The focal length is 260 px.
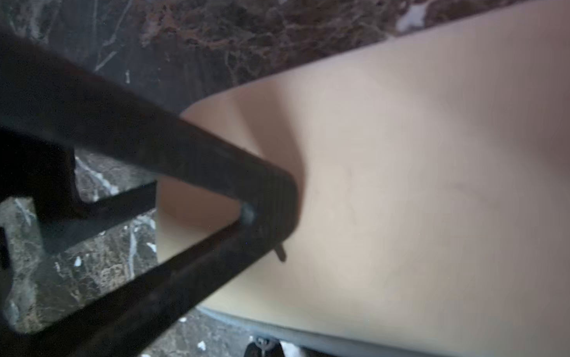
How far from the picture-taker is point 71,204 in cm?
10.1

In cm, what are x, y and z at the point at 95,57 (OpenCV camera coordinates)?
(-13.7, -8.0, 18.3)

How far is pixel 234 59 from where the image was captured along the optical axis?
0.139 m

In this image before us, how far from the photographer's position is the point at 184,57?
15.2cm

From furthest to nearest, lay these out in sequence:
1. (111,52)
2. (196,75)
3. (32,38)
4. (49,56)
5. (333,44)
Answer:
1. (32,38)
2. (111,52)
3. (196,75)
4. (333,44)
5. (49,56)

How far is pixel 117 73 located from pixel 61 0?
0.105 meters

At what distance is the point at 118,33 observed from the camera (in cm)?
17.6

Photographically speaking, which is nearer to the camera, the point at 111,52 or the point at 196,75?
the point at 196,75

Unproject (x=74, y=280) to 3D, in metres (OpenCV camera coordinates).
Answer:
(-0.147, 0.066, 0.164)

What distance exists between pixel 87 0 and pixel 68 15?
1.00 inches

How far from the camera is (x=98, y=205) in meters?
0.108

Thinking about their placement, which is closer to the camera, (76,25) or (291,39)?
(291,39)

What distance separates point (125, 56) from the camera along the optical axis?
17.1 cm

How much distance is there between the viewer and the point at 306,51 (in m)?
0.125

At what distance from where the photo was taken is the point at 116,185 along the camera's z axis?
0.524 ft

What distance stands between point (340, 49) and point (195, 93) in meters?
0.078

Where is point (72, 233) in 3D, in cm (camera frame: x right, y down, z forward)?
(-9.2, 2.2, 10.3)

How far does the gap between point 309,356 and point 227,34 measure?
149 mm

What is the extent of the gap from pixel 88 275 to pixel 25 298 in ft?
0.280

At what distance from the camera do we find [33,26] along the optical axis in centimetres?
22.2

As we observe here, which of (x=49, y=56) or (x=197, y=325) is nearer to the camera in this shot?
(x=49, y=56)

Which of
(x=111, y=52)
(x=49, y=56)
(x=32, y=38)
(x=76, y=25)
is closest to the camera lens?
(x=49, y=56)
